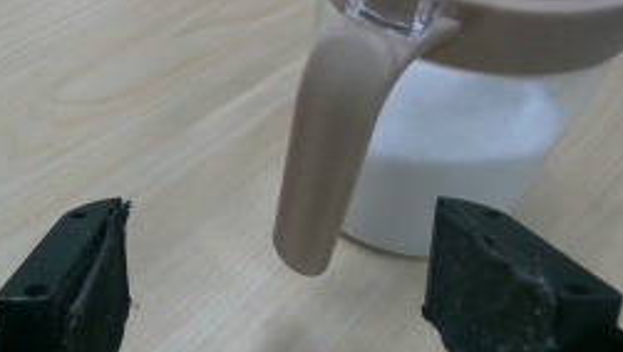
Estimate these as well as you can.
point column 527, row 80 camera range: 12.9 cm
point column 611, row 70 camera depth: 26.9 cm
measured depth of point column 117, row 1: 26.5 cm
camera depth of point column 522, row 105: 13.9 cm
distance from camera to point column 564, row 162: 22.3 cm
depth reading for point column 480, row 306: 8.7 cm
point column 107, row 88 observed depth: 22.1 cm
